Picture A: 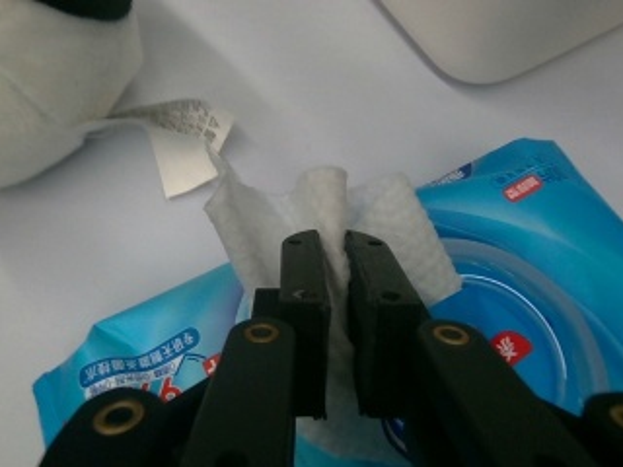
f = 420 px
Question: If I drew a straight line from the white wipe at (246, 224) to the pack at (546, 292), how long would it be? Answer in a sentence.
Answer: Between the white wipe at (246, 224) and the pack at (546, 292), the distance is 92 mm.

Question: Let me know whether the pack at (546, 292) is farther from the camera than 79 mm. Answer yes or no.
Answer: Yes.

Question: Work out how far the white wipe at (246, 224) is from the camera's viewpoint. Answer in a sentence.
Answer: From the lens, the white wipe at (246, 224) is about 119 mm away.

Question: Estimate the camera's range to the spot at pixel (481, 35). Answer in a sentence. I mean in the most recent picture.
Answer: The depth of the spot at pixel (481, 35) is 219 mm.

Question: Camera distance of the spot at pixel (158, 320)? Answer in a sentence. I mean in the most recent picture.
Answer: From the lens, the spot at pixel (158, 320) is about 134 mm away.

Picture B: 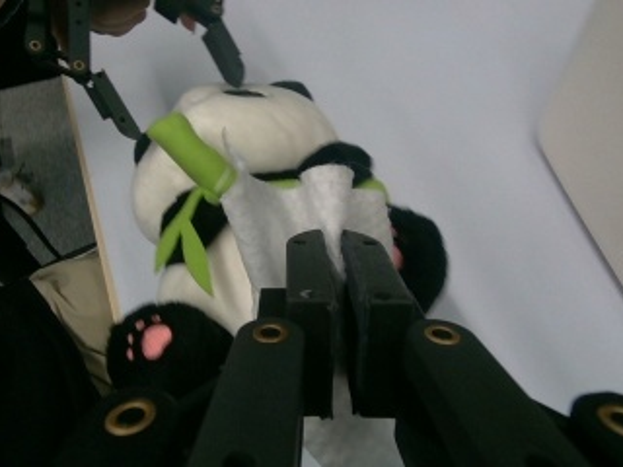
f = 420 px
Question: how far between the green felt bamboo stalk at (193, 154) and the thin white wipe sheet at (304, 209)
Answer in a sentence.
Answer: The direct distance between the green felt bamboo stalk at (193, 154) and the thin white wipe sheet at (304, 209) works out to 92 mm.

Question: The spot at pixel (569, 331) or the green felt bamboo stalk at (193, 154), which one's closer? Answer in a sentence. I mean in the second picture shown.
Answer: Of the green felt bamboo stalk at (193, 154) and the spot at pixel (569, 331), the lower depth value goes to the green felt bamboo stalk at (193, 154).

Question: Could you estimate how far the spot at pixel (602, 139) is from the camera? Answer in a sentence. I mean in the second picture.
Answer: The camera sees the spot at pixel (602, 139) at a depth of 261 mm.

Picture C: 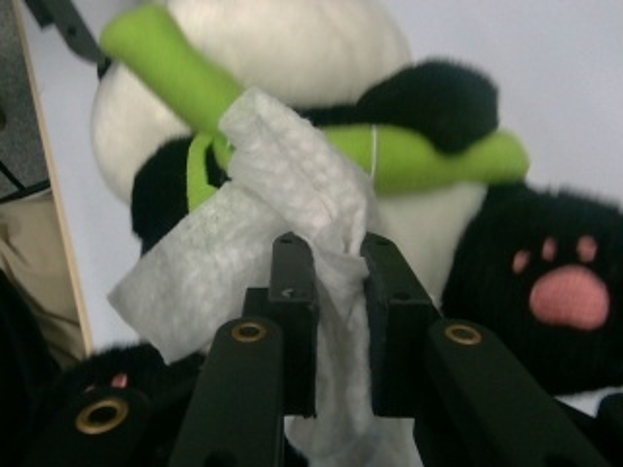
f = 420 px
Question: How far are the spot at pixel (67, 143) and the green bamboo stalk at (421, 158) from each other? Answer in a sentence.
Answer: Measured point to point, the spot at pixel (67, 143) and the green bamboo stalk at (421, 158) are 226 mm apart.

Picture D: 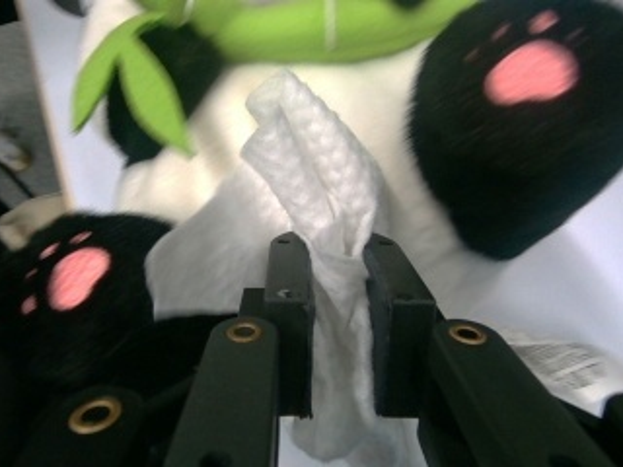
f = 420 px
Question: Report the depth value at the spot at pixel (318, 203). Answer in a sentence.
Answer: The camera sees the spot at pixel (318, 203) at a depth of 102 mm.

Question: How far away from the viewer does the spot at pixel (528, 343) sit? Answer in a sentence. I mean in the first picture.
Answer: Seen from the camera, the spot at pixel (528, 343) lies at a depth of 125 mm.

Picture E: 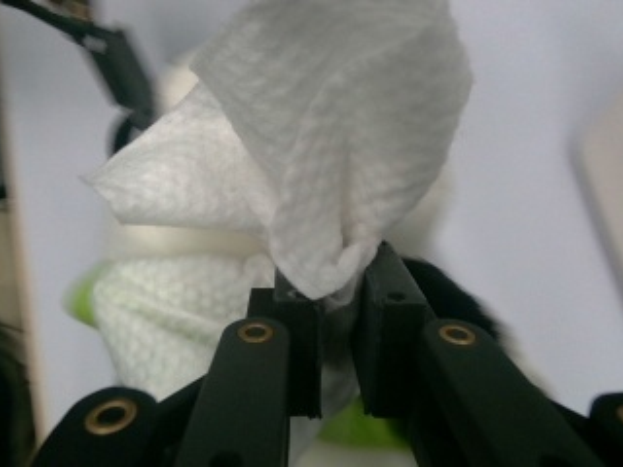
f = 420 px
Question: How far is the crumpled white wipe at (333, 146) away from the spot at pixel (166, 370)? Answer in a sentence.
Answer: A straight line from the crumpled white wipe at (333, 146) to the spot at pixel (166, 370) would be 62 mm long.

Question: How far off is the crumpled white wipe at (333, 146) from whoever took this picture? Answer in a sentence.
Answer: Along the camera's viewing axis, the crumpled white wipe at (333, 146) is 76 mm out.

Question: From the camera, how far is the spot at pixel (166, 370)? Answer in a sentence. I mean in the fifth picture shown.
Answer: The depth of the spot at pixel (166, 370) is 93 mm.

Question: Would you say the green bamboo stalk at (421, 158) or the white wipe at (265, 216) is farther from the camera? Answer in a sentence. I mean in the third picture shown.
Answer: When the green bamboo stalk at (421, 158) and the white wipe at (265, 216) are compared by camera distance, the farther is the green bamboo stalk.

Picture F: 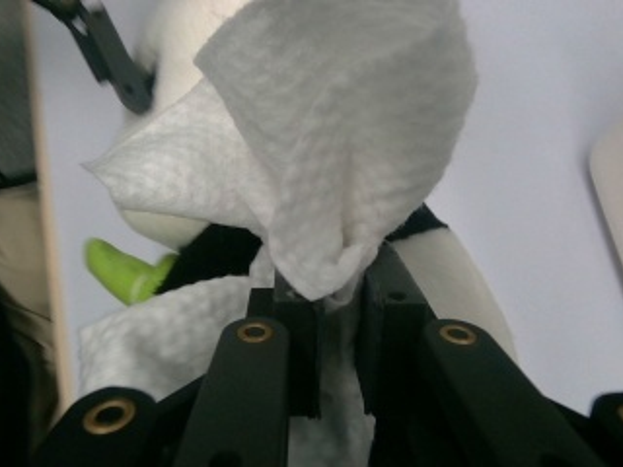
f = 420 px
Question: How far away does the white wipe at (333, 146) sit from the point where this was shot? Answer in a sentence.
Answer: The estimated depth of the white wipe at (333, 146) from the camera is 76 mm.

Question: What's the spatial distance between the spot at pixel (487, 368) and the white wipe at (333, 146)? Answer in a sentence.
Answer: The real-world distance between the spot at pixel (487, 368) and the white wipe at (333, 146) is approximately 43 mm.

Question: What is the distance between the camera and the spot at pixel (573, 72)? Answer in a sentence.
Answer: The range from the camera to the spot at pixel (573, 72) is 326 mm.

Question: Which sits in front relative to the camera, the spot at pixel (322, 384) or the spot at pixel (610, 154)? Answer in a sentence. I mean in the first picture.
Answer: Between the spot at pixel (322, 384) and the spot at pixel (610, 154), the one closer to the camera is the spot at pixel (322, 384).

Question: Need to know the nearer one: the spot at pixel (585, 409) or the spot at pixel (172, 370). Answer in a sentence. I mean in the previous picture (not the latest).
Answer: Measured from the camera, the closer of the spot at pixel (585, 409) and the spot at pixel (172, 370) is the spot at pixel (172, 370).

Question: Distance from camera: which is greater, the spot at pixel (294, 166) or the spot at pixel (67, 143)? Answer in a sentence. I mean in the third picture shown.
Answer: In terms of distance to the camera, between the spot at pixel (294, 166) and the spot at pixel (67, 143) the larger belongs to the spot at pixel (67, 143).

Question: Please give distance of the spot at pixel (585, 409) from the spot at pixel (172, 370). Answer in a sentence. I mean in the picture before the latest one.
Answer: In the real scene, the spot at pixel (585, 409) and the spot at pixel (172, 370) are separated by 226 mm, point to point.

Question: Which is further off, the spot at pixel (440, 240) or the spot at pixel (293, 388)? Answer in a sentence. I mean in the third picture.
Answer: Depth comparison of the spot at pixel (440, 240) and the spot at pixel (293, 388): the farther is the spot at pixel (440, 240).

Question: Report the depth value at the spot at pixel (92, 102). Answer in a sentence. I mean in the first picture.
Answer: The spot at pixel (92, 102) has a depth from the camera of 186 mm.

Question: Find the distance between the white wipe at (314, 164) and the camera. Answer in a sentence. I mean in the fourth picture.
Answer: The depth of the white wipe at (314, 164) is 108 mm.

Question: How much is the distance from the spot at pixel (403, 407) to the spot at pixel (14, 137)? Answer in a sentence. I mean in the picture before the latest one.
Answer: From the spot at pixel (403, 407) to the spot at pixel (14, 137) it is 298 mm.

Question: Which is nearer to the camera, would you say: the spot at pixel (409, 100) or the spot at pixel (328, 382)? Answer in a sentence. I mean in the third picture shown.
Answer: Looking at the spot at pixel (409, 100) and the spot at pixel (328, 382), what sits nearer the lens is the spot at pixel (328, 382).

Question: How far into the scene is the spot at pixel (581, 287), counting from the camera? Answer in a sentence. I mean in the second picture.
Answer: The spot at pixel (581, 287) sits 283 mm from the camera.

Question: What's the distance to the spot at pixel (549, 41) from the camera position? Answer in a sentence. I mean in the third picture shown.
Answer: The camera's distance to the spot at pixel (549, 41) comes out to 263 mm.

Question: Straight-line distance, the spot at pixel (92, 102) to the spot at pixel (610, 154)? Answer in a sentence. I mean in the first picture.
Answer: The 3D distance between the spot at pixel (92, 102) and the spot at pixel (610, 154) comes to 261 mm.

